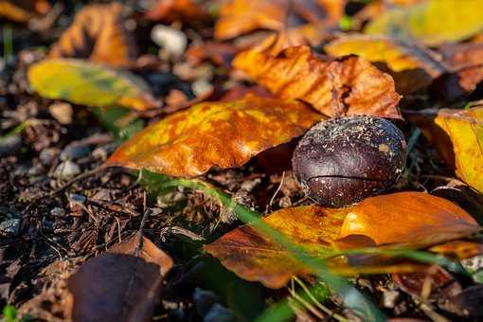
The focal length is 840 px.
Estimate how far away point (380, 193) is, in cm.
23.4
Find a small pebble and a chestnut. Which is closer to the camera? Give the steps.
Small pebble: at (169, 40), depth ≈ 37.5 cm
Chestnut: at (348, 159), depth ≈ 22.9 cm
Comparison: 22.9 < 37.5
Answer: chestnut
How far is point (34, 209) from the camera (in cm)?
25.2
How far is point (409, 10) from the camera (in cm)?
34.3
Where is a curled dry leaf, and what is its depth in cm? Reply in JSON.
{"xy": [343, 234], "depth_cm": 22.2}
